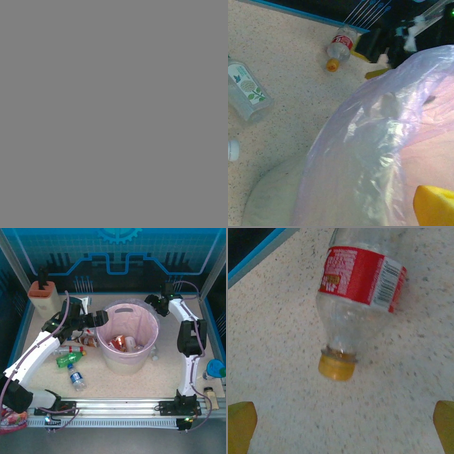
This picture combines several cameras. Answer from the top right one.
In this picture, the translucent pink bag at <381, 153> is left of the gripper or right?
Right

